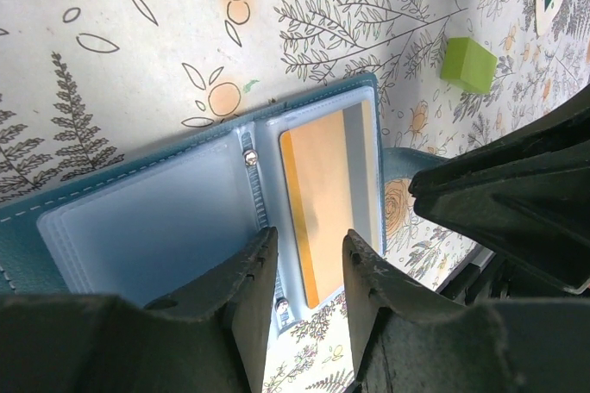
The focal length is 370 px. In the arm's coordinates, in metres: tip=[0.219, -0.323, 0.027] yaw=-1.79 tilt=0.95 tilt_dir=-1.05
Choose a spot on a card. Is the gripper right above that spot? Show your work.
Card: at (326, 196)
Going straight down, the gripper lands at: (297, 232)
Error right in the image: about 0.017 m
Error up in the image: about 0.012 m
Image right, in the arm's axes = (cos(yaw), sin(yaw)) = (cos(-1.79), sin(-1.79)) = (-0.217, -0.976)
Image up, in the arm's axes = (-sin(yaw), cos(yaw)) = (0.976, -0.217)
Move = error right * image right + error up * image up = 0.017 * (-0.217, -0.976) + 0.012 * (0.976, -0.217) = (0.008, -0.019) m
Target = tip + move = (0.219, -0.323) + (0.008, -0.019) = (0.227, -0.342) m
Length of the move = sqrt(0.008^2 + (-0.019)^2) = 0.021 m
Lined up (within 0.02 m)? 0.021 >= 0.02, so no
